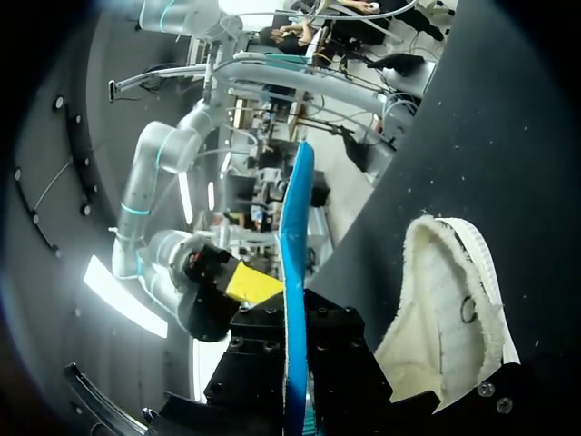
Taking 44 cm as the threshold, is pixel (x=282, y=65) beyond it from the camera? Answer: yes
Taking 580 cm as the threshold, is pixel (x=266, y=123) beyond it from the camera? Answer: no
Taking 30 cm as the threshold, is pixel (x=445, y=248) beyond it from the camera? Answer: no
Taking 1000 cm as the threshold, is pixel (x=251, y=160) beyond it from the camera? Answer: no
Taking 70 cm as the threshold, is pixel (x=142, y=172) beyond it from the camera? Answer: no
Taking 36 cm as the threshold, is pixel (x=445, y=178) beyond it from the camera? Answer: no
